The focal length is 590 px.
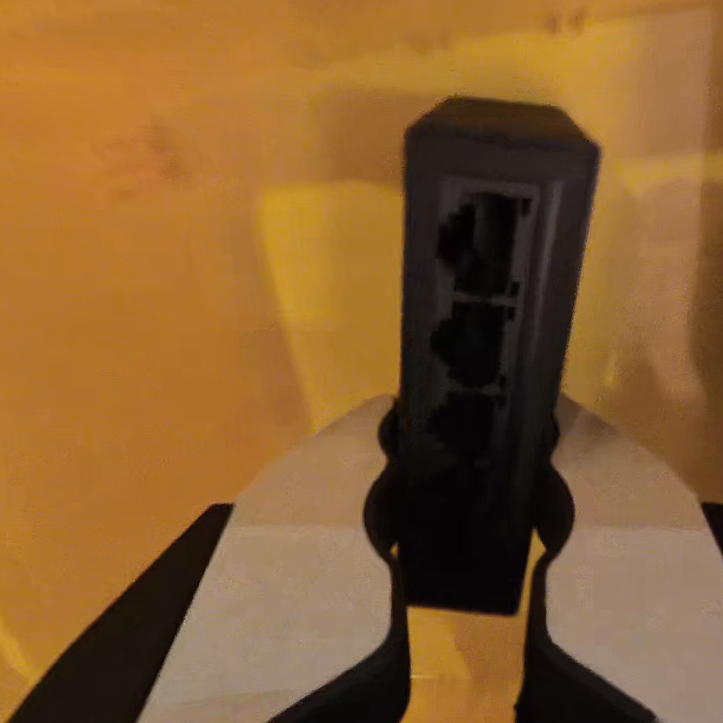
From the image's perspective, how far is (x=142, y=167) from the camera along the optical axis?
132mm

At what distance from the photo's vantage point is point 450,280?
80 mm

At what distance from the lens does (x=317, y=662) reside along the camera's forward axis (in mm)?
67

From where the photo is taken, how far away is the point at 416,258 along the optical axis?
0.263 ft

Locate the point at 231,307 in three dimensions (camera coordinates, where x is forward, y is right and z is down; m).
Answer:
(0.152, -0.028, -0.011)

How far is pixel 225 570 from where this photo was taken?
0.273 ft

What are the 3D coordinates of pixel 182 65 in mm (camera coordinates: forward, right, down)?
(116, -27, -48)

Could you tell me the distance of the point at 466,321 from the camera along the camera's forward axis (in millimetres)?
82

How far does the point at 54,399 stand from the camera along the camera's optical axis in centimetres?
10.9

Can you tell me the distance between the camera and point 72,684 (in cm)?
7.0

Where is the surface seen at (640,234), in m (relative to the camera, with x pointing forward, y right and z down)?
(0.123, 0.061, -0.026)

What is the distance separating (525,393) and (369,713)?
0.047m

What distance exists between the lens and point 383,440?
0.362 feet
